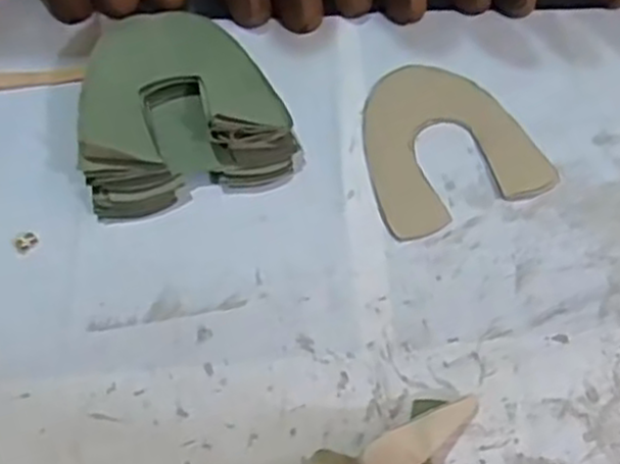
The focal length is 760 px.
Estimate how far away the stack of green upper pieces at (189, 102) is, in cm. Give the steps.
Endpoints: (77, 120), (293, 120)
True size ≈ 18.5 cm
Size in the image = 293 − 77 = 216 px
Depth = focal length × true size ÷ size in the image = 760 × 18.5 ÷ 216 = 65.1 cm
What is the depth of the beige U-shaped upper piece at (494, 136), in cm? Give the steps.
Endpoints: (381, 217), (546, 156)
True size ≈ 15.6 cm
Size in the image = √((546 − 381)² + (217 − 156)²) = 176 px
Depth = focal length × true size ÷ size in the image = 760 × 15.6 ÷ 176 = 67.4 cm
